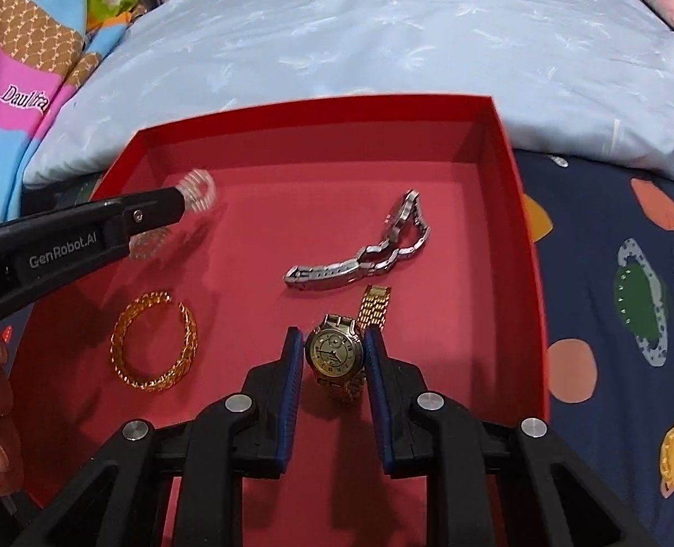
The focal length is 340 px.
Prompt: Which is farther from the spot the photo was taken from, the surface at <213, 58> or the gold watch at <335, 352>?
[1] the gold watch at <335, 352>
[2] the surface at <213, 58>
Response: [2]

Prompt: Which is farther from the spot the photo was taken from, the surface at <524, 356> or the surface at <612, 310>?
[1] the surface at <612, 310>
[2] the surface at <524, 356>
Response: [1]

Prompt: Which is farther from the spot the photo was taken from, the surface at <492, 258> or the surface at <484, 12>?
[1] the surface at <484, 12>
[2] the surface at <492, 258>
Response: [1]

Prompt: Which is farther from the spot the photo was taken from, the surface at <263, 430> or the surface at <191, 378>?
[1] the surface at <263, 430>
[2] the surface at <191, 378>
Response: [2]

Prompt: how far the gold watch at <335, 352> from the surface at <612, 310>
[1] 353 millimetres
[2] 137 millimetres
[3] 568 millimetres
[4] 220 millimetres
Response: [2]

